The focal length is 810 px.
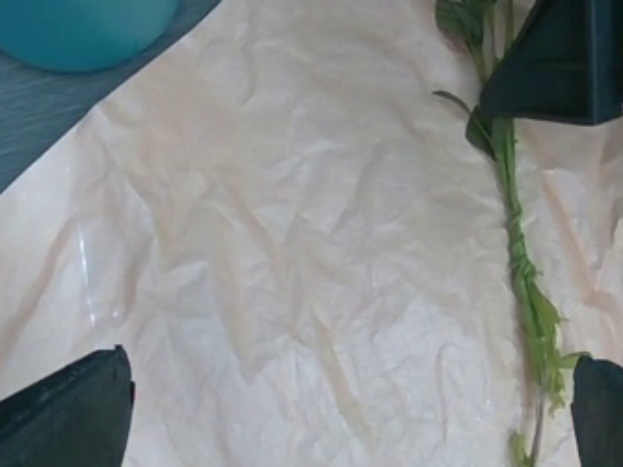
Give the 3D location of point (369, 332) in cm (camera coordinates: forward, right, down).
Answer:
(37.1, 2.7, 4.6)

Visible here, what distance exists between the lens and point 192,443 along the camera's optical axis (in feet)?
1.119

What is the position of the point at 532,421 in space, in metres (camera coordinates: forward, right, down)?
(0.378, 0.107, 0.091)

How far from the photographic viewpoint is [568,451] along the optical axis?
1.246 feet

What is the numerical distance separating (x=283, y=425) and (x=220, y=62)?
0.562 feet

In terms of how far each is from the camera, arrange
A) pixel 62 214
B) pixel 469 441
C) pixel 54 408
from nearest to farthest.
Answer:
pixel 54 408, pixel 62 214, pixel 469 441

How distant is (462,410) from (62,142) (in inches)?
8.44

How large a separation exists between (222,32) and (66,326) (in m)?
0.156

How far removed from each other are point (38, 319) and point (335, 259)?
13.2 cm

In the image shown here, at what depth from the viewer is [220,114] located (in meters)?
0.382

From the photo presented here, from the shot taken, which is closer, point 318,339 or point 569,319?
point 318,339

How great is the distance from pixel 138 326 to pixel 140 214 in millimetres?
47

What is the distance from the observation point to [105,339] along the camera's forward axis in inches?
13.45

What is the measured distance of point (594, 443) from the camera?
13.0 cm

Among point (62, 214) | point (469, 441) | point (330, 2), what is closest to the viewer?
point (62, 214)

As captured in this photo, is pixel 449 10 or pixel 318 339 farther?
pixel 449 10

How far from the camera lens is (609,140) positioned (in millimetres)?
419

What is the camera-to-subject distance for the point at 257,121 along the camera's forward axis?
386 mm

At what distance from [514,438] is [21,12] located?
0.284 meters

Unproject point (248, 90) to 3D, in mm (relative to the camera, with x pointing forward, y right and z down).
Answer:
(388, -29, -68)

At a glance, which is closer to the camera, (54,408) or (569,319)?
(54,408)

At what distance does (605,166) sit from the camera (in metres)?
0.415

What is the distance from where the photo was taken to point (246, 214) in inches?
14.62
